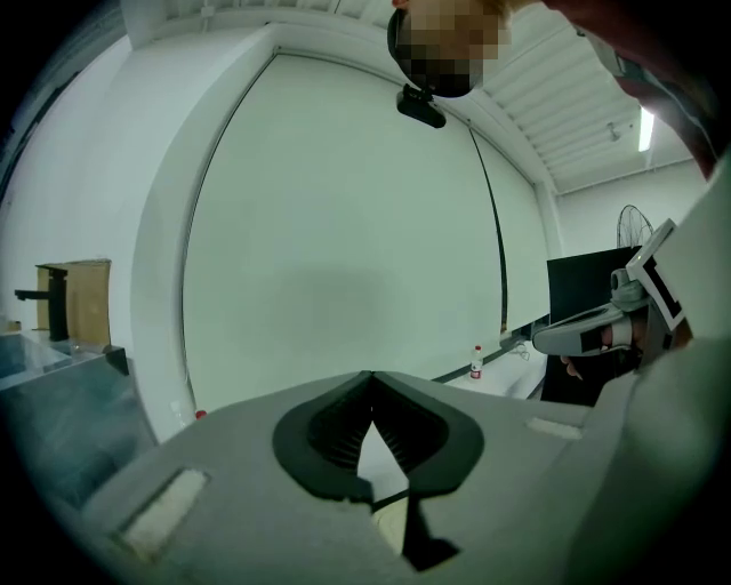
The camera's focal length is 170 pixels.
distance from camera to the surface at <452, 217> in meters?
0.869
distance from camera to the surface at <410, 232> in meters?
0.740
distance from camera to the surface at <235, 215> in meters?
0.468
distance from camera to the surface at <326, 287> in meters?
0.581
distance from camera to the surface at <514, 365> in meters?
0.979
